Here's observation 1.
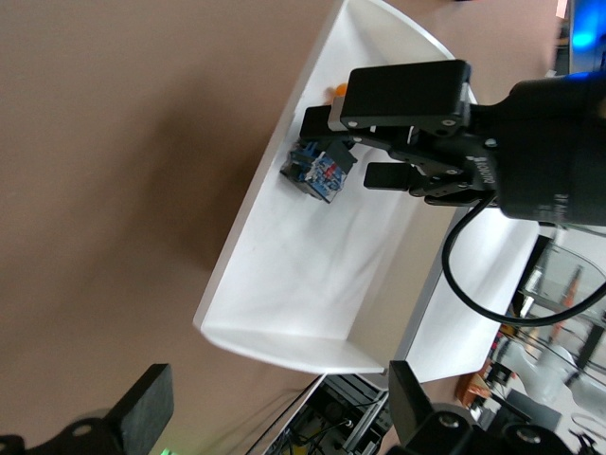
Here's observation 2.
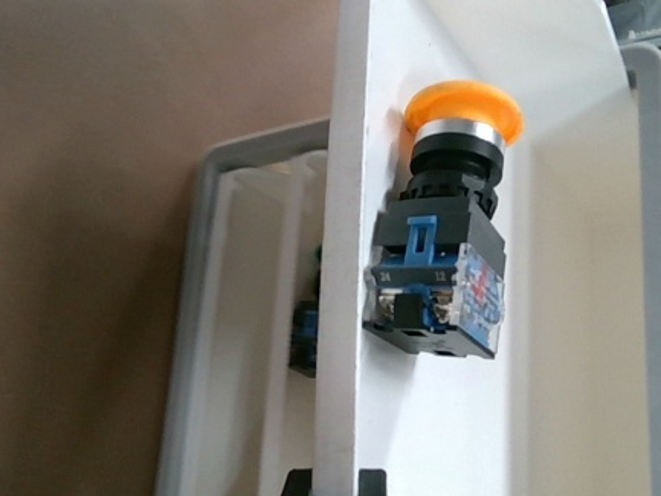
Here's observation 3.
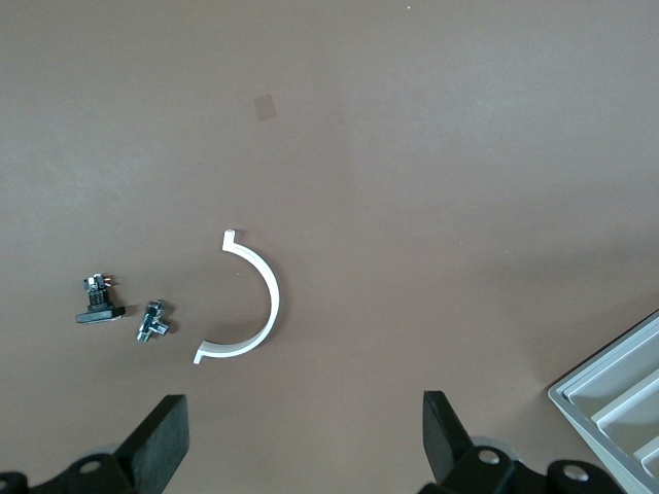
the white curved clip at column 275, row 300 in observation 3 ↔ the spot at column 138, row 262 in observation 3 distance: 19.6cm
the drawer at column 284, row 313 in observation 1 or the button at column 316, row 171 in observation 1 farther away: the drawer
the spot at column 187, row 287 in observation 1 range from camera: 49.5cm
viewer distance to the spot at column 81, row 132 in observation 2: 34.6cm
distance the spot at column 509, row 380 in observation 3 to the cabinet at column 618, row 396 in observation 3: 13.6cm
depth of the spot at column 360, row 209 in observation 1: 37.6cm
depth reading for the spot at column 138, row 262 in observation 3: 54.5cm
